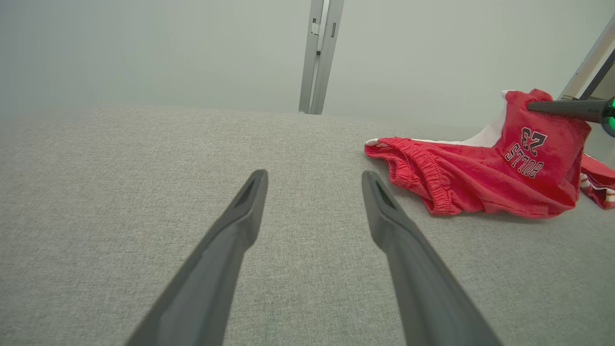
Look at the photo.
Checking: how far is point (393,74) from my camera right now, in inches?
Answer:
28.5 inches
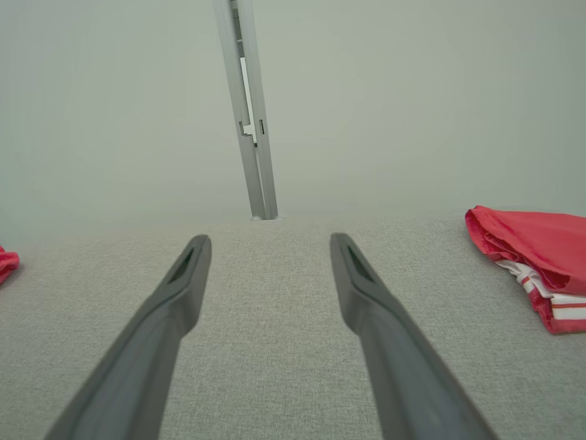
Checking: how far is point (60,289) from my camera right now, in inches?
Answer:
14.6 inches
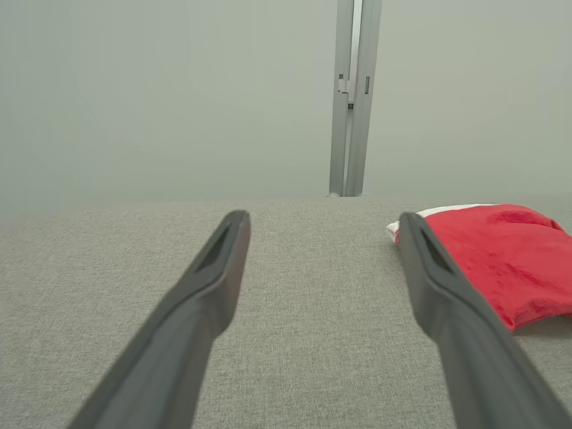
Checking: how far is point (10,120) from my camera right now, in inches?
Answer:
29.6 inches
